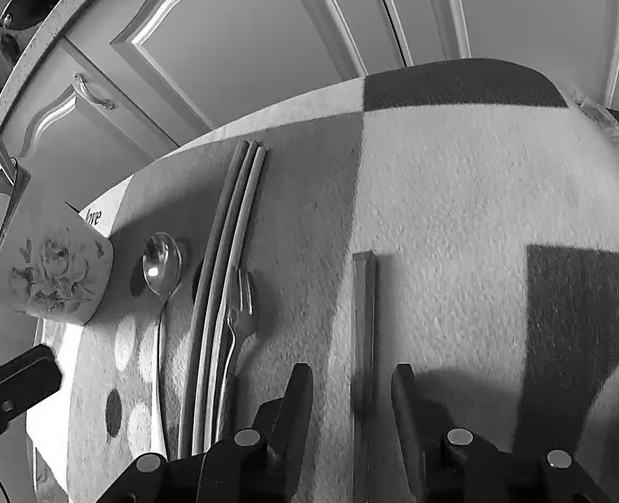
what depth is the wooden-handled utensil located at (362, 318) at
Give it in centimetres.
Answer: Approximately 13.8 centimetres.
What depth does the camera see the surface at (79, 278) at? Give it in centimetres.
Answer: The depth is 23.0 centimetres.
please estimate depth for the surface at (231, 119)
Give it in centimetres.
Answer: 55.0 centimetres or so.
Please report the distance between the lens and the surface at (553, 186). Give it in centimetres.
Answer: About 12.5 centimetres.
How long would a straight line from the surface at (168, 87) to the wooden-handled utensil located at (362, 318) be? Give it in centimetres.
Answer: Best guess: 53.2 centimetres.
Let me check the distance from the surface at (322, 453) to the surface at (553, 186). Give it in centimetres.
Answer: Somewhere around 16.2 centimetres.
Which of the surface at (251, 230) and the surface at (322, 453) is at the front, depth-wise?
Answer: The surface at (322, 453) is nearer.
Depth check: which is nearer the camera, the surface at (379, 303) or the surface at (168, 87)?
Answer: The surface at (379, 303) is closer.
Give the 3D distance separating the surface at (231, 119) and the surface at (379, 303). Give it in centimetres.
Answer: I'd say 51.6 centimetres.
